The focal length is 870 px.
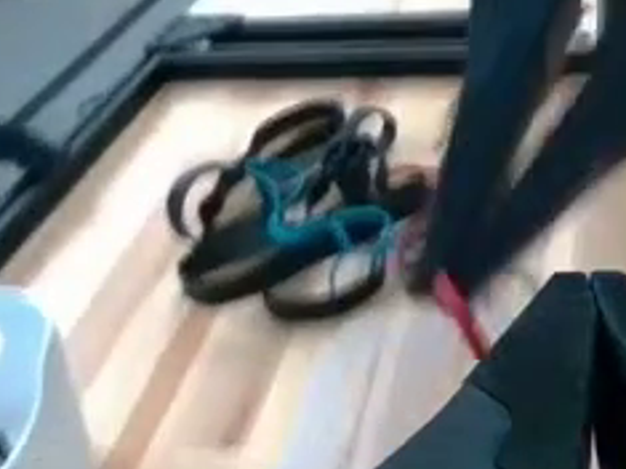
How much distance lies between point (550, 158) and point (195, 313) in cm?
34.5

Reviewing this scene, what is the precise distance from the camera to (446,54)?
0.622 meters

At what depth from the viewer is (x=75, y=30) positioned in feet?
10.547

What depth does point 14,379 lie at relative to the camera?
0.395m

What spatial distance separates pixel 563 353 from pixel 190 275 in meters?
0.400

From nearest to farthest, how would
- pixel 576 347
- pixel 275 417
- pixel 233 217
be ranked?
pixel 576 347 → pixel 275 417 → pixel 233 217

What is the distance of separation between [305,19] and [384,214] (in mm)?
324

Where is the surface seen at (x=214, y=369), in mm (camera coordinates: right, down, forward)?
(-43, 63, 437)

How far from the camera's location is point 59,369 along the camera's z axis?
0.368 metres

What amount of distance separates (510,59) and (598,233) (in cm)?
33.0

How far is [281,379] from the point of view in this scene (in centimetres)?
42.0

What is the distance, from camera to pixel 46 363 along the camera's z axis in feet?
1.167

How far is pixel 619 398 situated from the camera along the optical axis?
0.082 metres

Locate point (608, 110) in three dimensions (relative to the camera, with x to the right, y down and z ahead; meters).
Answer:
(0.051, -0.021, 0.142)

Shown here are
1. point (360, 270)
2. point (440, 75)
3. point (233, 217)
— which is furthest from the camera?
point (440, 75)

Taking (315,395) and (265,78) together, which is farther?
(265,78)

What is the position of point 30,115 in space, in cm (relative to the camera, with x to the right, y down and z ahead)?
(-79.6, -35.4, 274.7)

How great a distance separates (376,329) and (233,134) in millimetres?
232

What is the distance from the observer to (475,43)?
14.9 centimetres

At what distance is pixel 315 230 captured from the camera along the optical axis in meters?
0.458

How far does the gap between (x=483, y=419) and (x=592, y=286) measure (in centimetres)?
3.6

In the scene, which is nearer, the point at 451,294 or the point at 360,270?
the point at 451,294

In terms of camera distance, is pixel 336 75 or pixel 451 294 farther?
pixel 336 75
